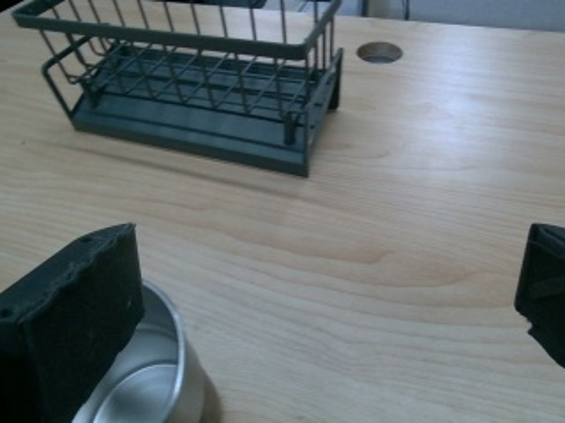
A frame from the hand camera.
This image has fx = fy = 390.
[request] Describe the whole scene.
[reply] A dark wire rack with a tray under it stands on a light wood-grain table. A silver metal cup is at the lower left, partly hidden by a dark gripper finger, and another finger shows at the right edge. There is a round hole in the table near the back.
[request] Looking at this photo, what's the depth of the surface at column 67, row 210? [m] Answer in a sentence.
[reply] The surface at column 67, row 210 has a depth from the camera of 0.296 meters.
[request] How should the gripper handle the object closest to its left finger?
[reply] Grip it gently by its sides and keep it upright so it doesn't tip or slip.
[request] For this image, is the camera closer to the basket seen at column 191, row 80 or not, when compared with the cup seen at column 147, row 378? Reply YES or NO.
[reply] NO
[request] the depth at the surface at column 265, row 140? [m] Answer in a sentence.
[reply] By my estimate, the surface at column 265, row 140 is 0.303 meters from the camera.
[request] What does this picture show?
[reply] It shows a tabletop with a dark wire rack and a shiny metal cup, seen from between two gripper fingers.
[request] From the camera, how far is the surface at column 362, row 371? [m] Answer in a sentence.
[reply] From the viewpoint of this photo, the surface at column 362, row 371 is 0.201 meters away.
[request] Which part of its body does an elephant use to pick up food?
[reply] An elephant picks up food with its trunk.
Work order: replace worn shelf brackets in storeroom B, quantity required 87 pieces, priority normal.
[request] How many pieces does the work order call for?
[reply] 87 pieces
